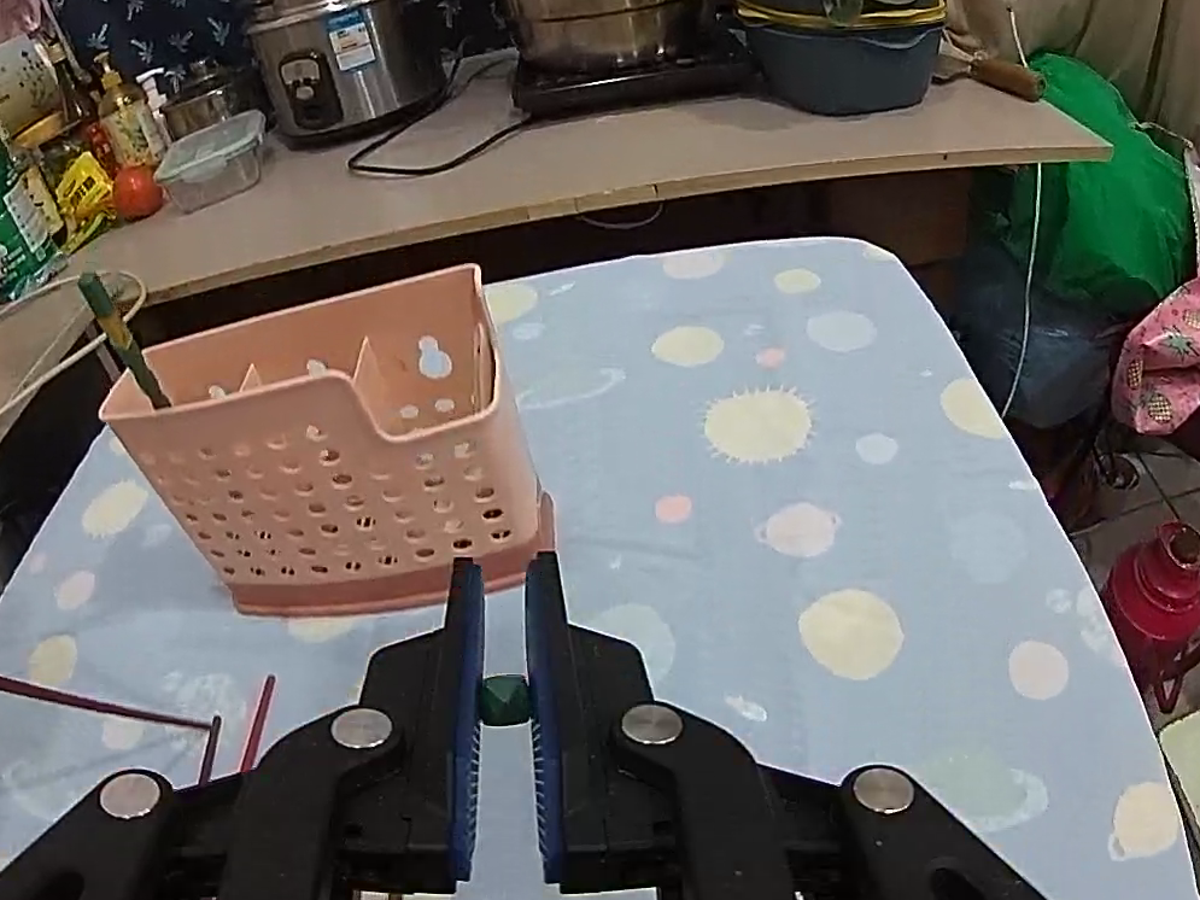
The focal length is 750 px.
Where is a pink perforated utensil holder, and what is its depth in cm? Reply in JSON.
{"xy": [337, 450], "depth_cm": 30.9}
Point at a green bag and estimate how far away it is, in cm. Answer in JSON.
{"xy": [1114, 227], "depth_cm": 64.9}
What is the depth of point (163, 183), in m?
0.845
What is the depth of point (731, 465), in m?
0.389
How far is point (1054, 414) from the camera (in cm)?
90.2
